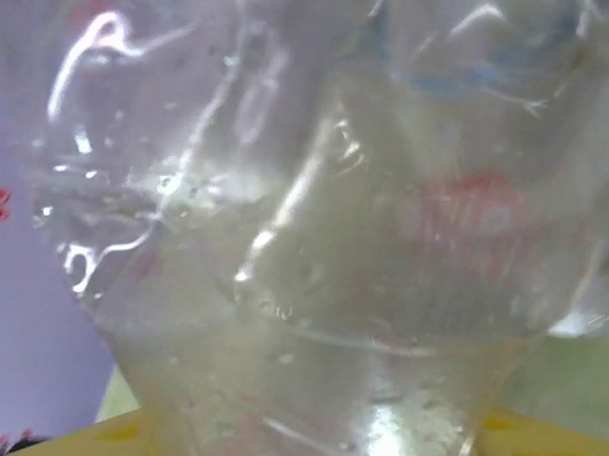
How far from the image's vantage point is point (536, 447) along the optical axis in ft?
0.242

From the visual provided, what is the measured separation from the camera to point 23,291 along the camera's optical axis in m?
0.654

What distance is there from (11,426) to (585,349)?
0.689 metres

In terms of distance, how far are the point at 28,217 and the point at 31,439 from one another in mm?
298

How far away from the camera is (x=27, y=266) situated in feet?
2.146

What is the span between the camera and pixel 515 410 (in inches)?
11.02

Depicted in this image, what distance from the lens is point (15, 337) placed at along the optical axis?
0.654 meters

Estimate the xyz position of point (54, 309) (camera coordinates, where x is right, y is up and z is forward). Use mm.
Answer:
(-334, -110, 681)

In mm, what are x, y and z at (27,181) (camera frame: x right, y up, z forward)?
(-352, 59, 644)

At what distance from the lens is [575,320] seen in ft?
0.768

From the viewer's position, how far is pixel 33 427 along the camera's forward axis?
68.0 centimetres

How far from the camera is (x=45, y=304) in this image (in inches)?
26.49

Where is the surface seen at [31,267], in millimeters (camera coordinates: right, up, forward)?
(-354, -51, 658)

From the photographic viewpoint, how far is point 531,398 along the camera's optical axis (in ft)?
0.904
